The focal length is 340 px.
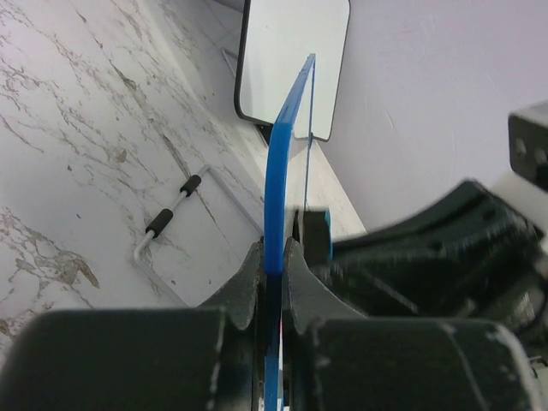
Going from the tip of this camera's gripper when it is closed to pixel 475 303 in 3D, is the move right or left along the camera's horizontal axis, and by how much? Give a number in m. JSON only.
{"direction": "right", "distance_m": 0.110}

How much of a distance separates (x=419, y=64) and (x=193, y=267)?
2.245 feet

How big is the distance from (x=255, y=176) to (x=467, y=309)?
1.002 feet

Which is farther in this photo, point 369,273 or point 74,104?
point 74,104

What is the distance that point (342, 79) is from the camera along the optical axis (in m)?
0.772

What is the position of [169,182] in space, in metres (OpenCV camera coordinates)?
(-0.094, -0.021, 0.291)

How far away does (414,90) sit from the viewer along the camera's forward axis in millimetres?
740

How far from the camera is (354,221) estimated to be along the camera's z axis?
30.72 inches

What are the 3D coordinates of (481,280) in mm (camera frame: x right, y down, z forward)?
(109, 39, 179)

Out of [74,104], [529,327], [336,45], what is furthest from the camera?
[336,45]

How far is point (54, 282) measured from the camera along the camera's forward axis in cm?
17.8

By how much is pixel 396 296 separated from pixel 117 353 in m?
0.185

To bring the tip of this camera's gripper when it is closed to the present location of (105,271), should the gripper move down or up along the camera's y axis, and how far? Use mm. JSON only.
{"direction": "down", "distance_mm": 21}

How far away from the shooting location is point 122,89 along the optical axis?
29.0cm

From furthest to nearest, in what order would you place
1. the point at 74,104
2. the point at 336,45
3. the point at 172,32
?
the point at 336,45, the point at 172,32, the point at 74,104

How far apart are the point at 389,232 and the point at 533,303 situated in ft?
0.282

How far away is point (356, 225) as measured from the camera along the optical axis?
0.776 metres

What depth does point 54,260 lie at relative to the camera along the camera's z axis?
18.3 cm

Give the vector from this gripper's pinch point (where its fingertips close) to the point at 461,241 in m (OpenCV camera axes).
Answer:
(0.105, 0.001, 0.039)

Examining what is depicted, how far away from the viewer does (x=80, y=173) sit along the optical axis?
0.219m

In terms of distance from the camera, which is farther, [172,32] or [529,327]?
[172,32]

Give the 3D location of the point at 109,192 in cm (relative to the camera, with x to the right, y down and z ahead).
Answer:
(-11.8, -1.1, 23.3)

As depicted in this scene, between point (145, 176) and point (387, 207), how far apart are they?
705 millimetres

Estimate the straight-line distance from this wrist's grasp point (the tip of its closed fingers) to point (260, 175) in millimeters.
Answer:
312

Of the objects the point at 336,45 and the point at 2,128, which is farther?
the point at 336,45

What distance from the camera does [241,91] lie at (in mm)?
394

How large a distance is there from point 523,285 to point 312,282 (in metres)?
0.142
